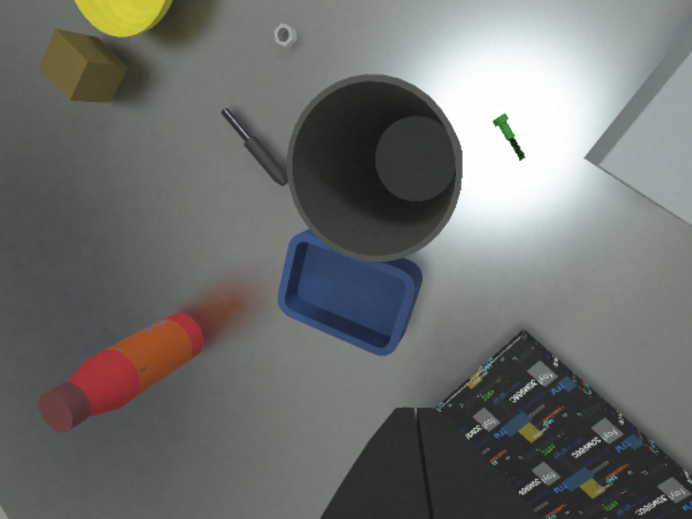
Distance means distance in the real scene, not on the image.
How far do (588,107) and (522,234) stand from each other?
83 millimetres

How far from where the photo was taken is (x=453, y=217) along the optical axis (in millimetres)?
298

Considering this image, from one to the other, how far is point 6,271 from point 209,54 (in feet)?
1.10

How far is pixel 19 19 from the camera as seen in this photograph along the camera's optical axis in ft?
1.28

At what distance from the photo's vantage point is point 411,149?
292 mm

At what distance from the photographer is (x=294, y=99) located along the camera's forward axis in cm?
31.8

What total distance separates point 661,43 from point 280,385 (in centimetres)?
35.5

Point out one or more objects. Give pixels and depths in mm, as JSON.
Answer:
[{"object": "tray", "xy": [349, 294], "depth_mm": 340}, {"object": "book", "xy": [594, 468], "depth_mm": 296}, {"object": "bolt", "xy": [508, 134], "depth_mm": 264}, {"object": "cup", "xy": [374, 168], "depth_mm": 303}, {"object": "nut", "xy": [279, 35], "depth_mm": 305}, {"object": "plug", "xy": [258, 150], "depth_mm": 328}]

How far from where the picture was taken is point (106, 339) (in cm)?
45.8

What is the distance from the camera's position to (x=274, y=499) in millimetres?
431

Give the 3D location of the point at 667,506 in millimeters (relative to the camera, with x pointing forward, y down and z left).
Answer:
(285, 158, -206)

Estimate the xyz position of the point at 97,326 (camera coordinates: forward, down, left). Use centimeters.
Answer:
(45.8, 6.4, 24.1)

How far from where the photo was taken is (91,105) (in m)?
0.39

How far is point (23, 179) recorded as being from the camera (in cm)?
44.1
